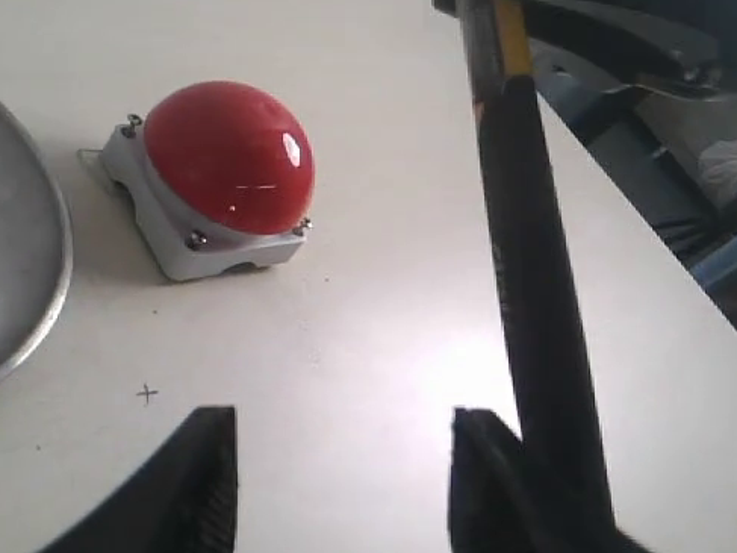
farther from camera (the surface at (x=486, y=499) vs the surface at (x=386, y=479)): The surface at (x=386, y=479).
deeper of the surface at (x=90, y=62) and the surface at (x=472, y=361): The surface at (x=472, y=361).
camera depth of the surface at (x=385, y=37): 71 cm.
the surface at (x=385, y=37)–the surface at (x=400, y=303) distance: 35 cm.
